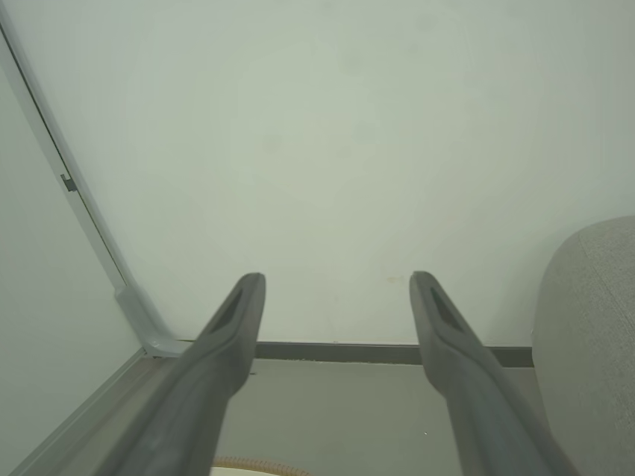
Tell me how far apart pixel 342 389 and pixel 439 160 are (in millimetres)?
495

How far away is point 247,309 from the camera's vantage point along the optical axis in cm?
9.5

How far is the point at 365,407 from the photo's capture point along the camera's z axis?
68.1cm

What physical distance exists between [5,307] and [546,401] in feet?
2.99

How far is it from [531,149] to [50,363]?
3.116 feet

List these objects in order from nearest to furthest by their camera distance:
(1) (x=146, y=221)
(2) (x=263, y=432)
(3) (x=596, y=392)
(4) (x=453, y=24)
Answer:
(3) (x=596, y=392), (4) (x=453, y=24), (2) (x=263, y=432), (1) (x=146, y=221)

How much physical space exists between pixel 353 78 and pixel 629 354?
18.97 inches

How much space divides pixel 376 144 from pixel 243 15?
0.27 meters

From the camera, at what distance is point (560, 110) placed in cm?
47.1

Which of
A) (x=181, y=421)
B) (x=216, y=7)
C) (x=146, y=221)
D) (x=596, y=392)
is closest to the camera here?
(x=181, y=421)

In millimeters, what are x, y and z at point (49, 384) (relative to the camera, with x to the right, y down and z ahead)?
(-533, 292, 730)

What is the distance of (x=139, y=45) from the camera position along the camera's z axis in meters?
0.65

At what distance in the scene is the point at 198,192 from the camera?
74.0cm

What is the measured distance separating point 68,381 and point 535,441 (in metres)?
0.94

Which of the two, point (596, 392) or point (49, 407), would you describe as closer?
point (596, 392)

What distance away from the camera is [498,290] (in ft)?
2.01

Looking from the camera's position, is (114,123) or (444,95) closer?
(444,95)

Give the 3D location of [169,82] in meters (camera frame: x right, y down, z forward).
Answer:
(-0.247, -0.261, 0.658)

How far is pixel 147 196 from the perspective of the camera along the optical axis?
0.79m

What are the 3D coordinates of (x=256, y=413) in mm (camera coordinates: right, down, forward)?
(-129, 366, 739)

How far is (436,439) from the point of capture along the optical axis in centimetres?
57.5

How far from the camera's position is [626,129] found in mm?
450

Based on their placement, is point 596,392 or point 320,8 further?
point 320,8
